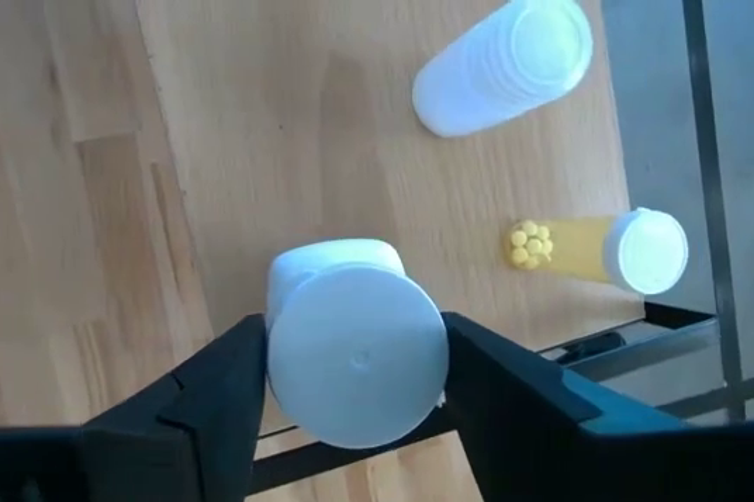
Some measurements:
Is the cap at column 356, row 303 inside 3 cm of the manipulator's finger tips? yes
